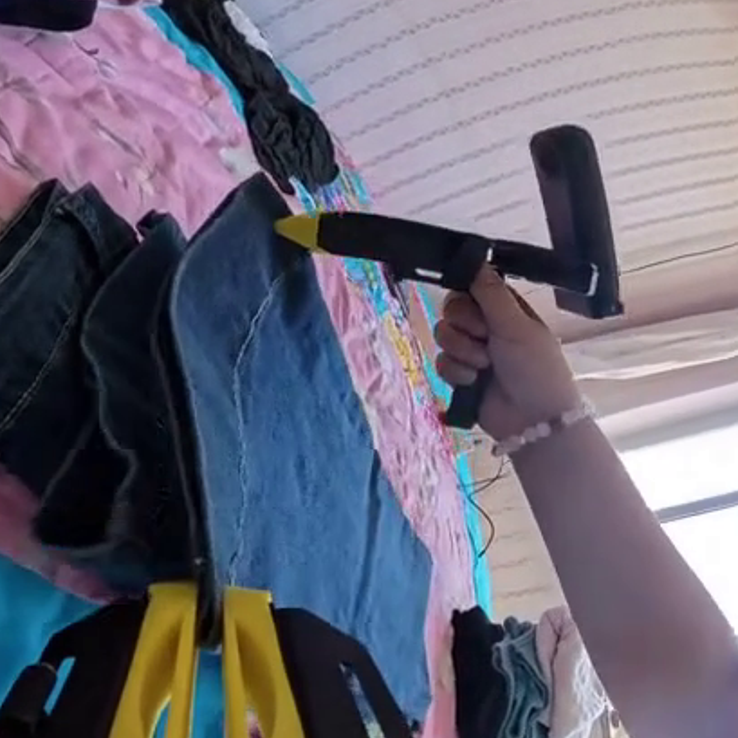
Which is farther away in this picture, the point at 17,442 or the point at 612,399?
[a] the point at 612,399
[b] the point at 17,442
[a] the point at 612,399
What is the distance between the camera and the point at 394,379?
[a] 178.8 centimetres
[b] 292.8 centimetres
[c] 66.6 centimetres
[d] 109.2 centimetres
[d] 109.2 centimetres
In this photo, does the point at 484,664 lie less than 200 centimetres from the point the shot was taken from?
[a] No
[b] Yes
[b] Yes
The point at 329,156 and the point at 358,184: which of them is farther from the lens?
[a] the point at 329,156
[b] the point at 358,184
[b] the point at 358,184
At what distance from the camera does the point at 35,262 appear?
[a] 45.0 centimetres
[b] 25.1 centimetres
[b] 25.1 centimetres
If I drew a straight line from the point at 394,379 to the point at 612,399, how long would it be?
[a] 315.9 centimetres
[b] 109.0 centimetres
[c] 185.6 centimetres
[c] 185.6 centimetres
